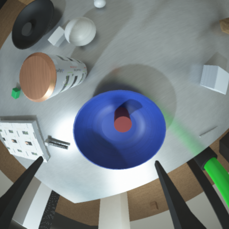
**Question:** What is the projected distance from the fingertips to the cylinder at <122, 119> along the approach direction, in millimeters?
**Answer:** 110 millimeters.

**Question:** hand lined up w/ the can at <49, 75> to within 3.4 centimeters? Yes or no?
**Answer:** No.

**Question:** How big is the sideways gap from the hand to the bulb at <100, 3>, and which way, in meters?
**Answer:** 0.012 meters left.

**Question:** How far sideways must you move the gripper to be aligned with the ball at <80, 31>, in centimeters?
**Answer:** 3.7 centimeters left.

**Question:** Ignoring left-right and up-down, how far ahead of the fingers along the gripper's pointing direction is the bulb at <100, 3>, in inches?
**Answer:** 5.4 inches.

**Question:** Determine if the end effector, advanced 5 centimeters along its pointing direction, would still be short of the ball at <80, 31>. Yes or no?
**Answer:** Yes.

